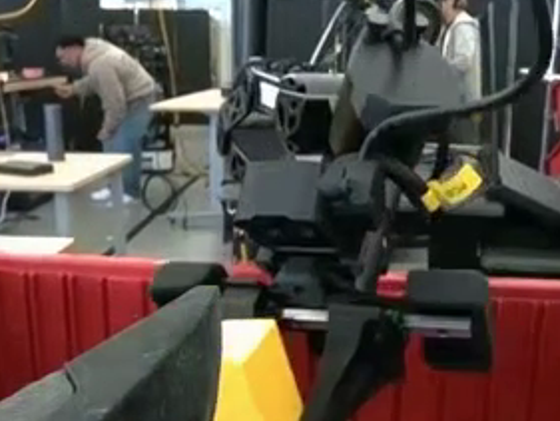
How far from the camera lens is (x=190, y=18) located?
5.028m

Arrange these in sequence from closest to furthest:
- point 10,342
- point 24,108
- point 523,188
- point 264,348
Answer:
1. point 264,348
2. point 10,342
3. point 523,188
4. point 24,108

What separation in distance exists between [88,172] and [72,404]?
2.518 meters

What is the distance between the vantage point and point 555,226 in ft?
3.199

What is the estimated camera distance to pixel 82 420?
6.8 cm

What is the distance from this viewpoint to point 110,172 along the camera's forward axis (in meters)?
2.584

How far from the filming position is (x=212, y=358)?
0.105 metres

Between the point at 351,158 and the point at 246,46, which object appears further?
the point at 246,46

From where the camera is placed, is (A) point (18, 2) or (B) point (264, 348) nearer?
(B) point (264, 348)

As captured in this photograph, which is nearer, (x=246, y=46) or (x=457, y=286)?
(x=457, y=286)

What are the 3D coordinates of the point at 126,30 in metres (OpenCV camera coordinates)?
(-1.129, -1.337, 4.896)

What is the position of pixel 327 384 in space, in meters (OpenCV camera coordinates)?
(0.023, 0.081, 0.303)

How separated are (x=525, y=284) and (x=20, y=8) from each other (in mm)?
3969

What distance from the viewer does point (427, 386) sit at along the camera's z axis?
0.468 meters

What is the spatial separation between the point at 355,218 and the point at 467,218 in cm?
68.9

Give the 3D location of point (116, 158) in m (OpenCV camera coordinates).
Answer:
(-0.674, -0.217, 2.757)

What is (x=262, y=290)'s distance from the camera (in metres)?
0.353

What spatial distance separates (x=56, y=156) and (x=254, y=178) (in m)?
2.439

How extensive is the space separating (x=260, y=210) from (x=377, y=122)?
0.254ft

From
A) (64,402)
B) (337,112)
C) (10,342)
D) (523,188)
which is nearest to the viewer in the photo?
(64,402)

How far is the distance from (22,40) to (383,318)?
392.8 cm

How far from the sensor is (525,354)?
0.450m

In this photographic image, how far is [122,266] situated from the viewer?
0.494 m
